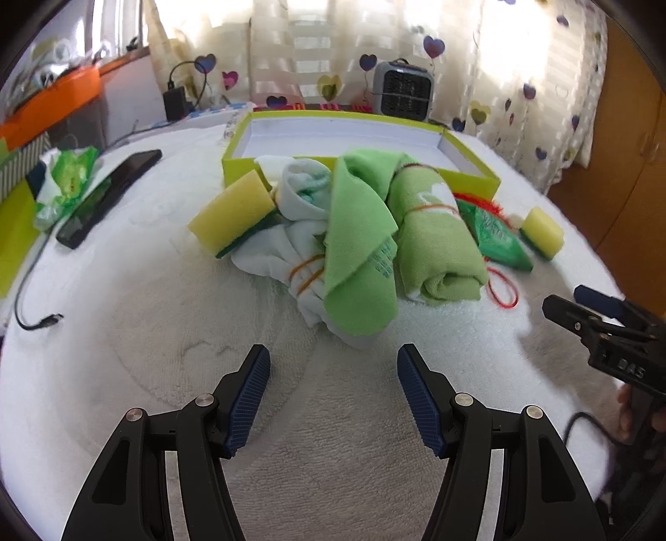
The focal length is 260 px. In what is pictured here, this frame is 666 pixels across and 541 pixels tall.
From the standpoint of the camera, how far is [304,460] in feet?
0.307

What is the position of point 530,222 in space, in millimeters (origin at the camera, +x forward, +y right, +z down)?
(192, 195, -59)

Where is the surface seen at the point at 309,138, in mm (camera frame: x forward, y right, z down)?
(286, -29, -182)

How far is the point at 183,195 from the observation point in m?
0.203

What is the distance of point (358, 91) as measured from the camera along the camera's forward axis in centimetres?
46.8

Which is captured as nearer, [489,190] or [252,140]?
[489,190]

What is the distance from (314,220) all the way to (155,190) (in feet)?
0.653

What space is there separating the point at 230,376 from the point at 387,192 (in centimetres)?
15.2

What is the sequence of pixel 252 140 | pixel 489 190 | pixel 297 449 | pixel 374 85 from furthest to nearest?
pixel 374 85 > pixel 252 140 > pixel 489 190 > pixel 297 449

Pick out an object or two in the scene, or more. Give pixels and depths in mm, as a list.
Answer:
- sponge (233, 210): 126 mm
- white cloth (291, 232): 138 mm
- rolled green towel (433, 232): 141 mm
- loose green cloth (359, 249): 118 mm
- box (470, 168): 264 mm

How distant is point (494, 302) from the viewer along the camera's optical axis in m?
0.159

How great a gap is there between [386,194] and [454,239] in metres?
0.059

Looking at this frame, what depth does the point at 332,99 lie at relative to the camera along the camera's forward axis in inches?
18.80

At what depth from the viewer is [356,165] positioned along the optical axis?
134mm

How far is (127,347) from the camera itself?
0.367ft

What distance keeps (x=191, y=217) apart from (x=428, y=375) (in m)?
0.201

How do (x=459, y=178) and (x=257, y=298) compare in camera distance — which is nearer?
(x=257, y=298)

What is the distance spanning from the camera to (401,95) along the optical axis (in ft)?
1.212
